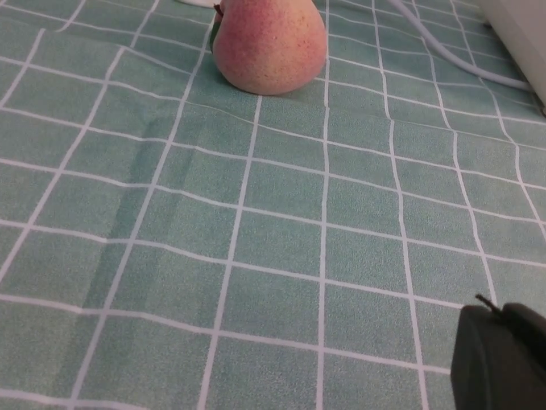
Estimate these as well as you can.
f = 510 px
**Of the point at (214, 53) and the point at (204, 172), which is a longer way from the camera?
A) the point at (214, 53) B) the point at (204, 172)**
A) the point at (214, 53)

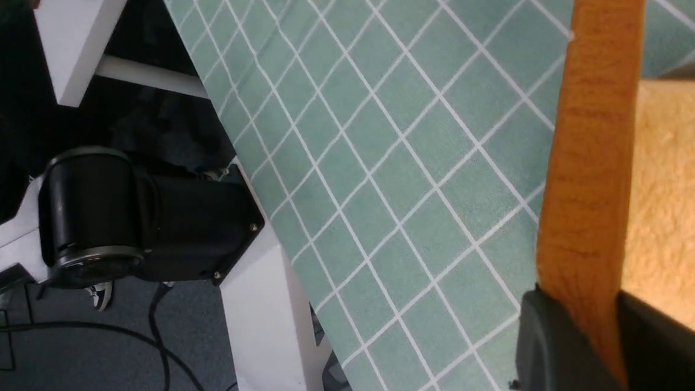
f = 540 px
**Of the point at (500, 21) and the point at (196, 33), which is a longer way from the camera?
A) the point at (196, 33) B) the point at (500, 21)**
A) the point at (196, 33)

